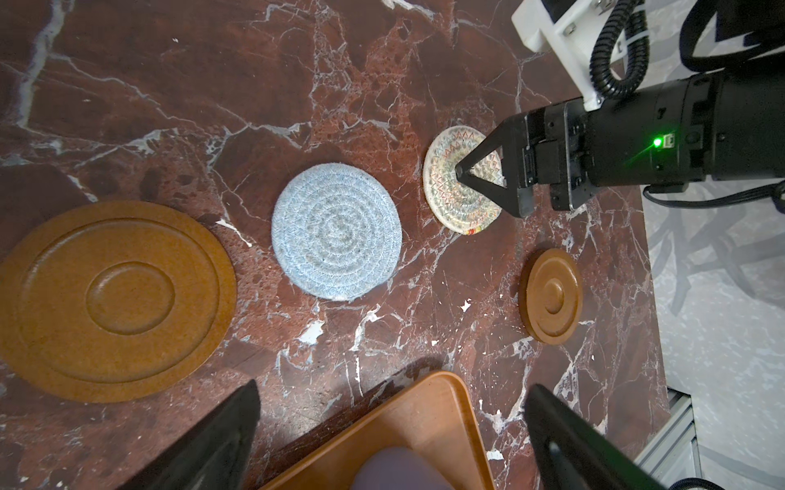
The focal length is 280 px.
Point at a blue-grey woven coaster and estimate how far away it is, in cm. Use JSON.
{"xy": [336, 221], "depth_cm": 22.3}
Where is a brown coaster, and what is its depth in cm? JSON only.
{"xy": [118, 288], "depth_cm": 16.3}
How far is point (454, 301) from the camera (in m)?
0.28
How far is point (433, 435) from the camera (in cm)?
26.1
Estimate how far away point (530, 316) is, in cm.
31.5
